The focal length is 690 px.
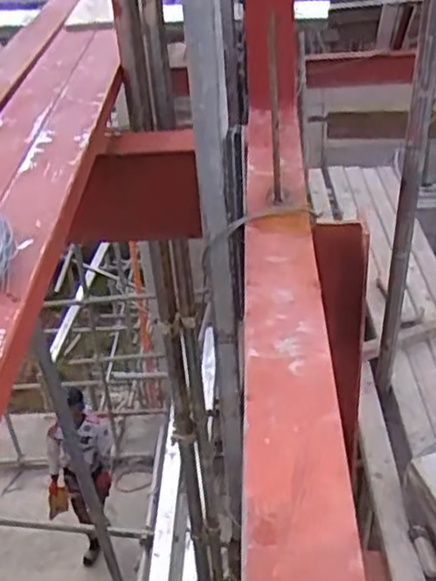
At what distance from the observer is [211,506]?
106.80 inches

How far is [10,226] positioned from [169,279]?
43.67 inches

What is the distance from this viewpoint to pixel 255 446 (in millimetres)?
702

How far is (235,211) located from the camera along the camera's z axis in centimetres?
118.7

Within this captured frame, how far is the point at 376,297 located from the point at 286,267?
161.1 cm

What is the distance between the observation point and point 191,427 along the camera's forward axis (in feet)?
7.980

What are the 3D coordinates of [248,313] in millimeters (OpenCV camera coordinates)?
(42, 33, 947)

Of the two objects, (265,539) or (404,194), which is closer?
(265,539)

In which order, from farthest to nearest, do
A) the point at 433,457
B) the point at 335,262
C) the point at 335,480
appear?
the point at 433,457 > the point at 335,262 > the point at 335,480

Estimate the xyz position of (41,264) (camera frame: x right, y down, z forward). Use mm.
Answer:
(-229, -31, 925)

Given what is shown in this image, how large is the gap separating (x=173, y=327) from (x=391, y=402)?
0.734 m

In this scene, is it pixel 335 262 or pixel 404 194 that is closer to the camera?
pixel 335 262

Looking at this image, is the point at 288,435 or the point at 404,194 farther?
the point at 404,194

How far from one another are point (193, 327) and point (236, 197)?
1.089m

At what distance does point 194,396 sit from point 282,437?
1667mm

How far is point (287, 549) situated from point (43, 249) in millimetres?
538

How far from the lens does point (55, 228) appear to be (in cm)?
99.1

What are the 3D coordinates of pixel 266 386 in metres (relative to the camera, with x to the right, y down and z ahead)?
(0.056, 0.112, 0.792)

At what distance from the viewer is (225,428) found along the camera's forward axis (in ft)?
4.710

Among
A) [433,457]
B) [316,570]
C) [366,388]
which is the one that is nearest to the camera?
[316,570]

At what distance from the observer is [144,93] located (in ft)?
5.789

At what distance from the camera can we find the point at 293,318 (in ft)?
3.015

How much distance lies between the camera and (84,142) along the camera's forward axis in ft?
4.298
